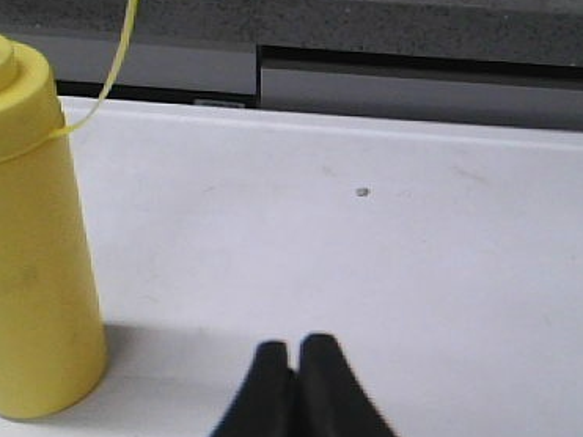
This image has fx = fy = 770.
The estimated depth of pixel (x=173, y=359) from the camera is 39.0 centimetres.
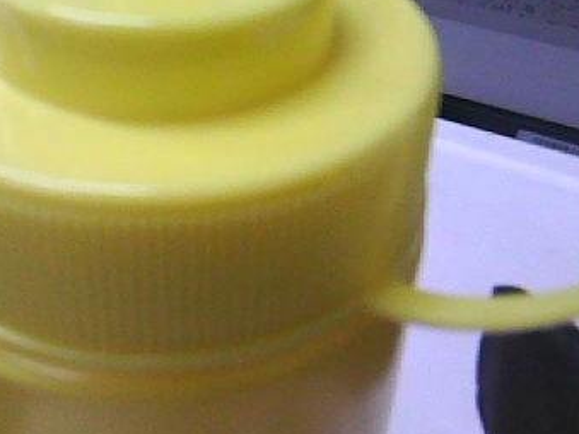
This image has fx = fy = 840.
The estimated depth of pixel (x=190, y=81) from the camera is 7.4 centimetres.
